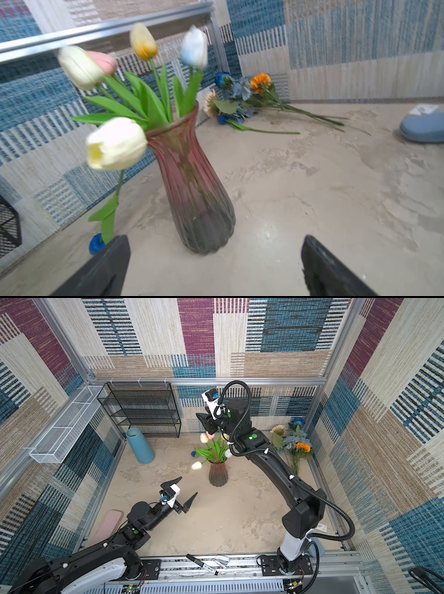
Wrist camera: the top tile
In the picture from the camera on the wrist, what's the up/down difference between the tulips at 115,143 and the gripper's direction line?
up 27 millimetres

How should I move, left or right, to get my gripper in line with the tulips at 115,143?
left

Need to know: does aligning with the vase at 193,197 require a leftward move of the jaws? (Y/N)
Y

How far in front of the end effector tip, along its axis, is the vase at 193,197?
143 millimetres

